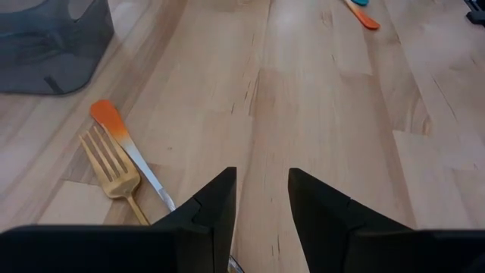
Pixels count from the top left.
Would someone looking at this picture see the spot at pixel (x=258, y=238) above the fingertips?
No
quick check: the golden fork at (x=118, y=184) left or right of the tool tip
Left
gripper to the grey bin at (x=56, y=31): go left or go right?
Left
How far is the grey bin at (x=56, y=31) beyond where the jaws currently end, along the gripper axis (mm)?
108 millimetres
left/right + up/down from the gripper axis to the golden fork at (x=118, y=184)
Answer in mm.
Left 105 millimetres, down 40 millimetres
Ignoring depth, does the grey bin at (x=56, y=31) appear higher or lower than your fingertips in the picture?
Higher
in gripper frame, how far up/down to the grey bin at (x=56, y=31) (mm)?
Up 69 millimetres
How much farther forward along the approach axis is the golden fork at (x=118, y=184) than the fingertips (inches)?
2.5 inches
